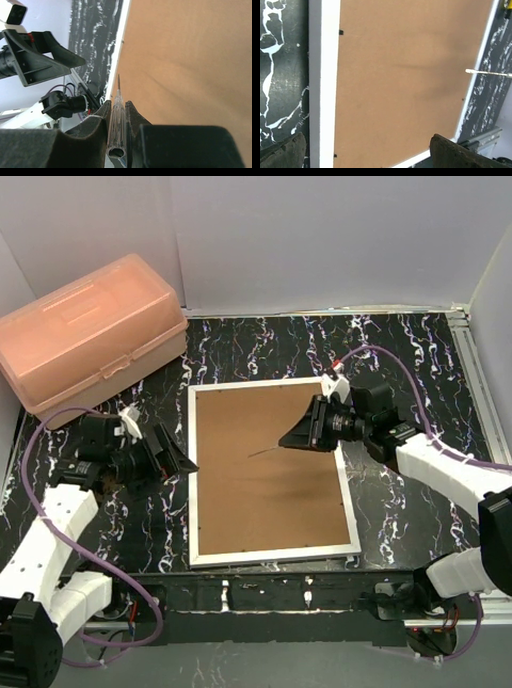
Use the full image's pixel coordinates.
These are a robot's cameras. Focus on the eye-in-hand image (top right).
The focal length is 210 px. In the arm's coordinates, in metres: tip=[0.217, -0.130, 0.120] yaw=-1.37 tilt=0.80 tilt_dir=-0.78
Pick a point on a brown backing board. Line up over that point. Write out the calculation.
Brown backing board: pixel (401, 80)
Going straight down, the gripper lands at: (303, 94)
Offset right in the picture ≈ 0.128 m
Offset up in the picture ≈ -0.007 m, ignoring height (the point only appears above the landing spot because of the viewpoint)
Picture right, in the arm's axes = (cos(yaw), sin(yaw)) = (cos(-1.37), sin(-1.37)) = (0.199, -0.980)
Picture up, in the arm's axes = (-sin(yaw), cos(yaw)) = (0.980, 0.199)
Move = offset right × picture right + offset up × picture up = 0.128 × (0.199, -0.980) + (-0.007) × (0.980, 0.199) = (0.019, -0.127) m
Goal = tip + move = (0.217, -0.130) + (0.019, -0.127) = (0.236, -0.257) m
Distance to move = √(0.019² + (-0.127)²) = 0.128 m
Lined up already (within 0.02 m)? 0.128 ≥ 0.02, so no
